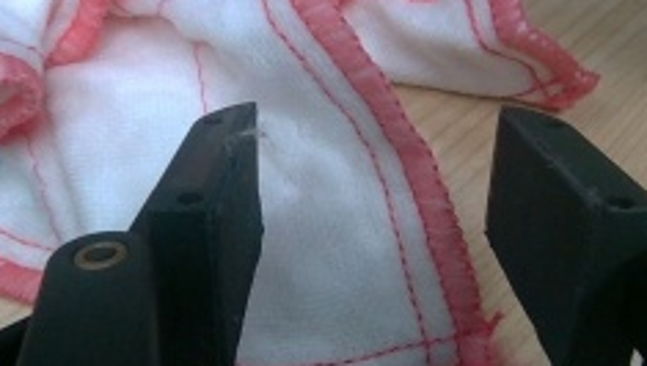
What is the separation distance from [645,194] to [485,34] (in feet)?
0.195

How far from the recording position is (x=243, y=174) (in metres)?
0.088

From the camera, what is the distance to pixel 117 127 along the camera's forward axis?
0.390ft

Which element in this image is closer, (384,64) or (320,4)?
(320,4)

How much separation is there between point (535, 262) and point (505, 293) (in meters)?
0.035

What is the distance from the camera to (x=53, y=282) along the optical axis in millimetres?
66

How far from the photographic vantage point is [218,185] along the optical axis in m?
0.077

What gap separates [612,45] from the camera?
14.7cm

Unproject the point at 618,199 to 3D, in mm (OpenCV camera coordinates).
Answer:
(36, 2, 73)

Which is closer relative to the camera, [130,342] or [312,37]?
[130,342]

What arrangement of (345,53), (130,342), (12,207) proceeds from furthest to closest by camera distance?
(12,207) > (345,53) > (130,342)

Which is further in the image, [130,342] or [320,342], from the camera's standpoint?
[320,342]

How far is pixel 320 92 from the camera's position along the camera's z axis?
0.113 meters

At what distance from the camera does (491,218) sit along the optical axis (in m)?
0.103

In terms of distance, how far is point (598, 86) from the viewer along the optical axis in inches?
5.55

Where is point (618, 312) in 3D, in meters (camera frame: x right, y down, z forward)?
(0.037, 0.016, 0.076)

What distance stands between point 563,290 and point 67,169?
93 millimetres

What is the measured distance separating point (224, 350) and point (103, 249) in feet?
0.067

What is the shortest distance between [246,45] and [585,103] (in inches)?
3.17

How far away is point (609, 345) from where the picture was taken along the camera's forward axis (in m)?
0.078

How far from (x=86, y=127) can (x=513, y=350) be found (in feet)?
0.307

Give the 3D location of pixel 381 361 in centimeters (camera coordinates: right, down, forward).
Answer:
(1.1, 3.3, 11.4)

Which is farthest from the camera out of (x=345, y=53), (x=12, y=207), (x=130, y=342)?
(x=12, y=207)
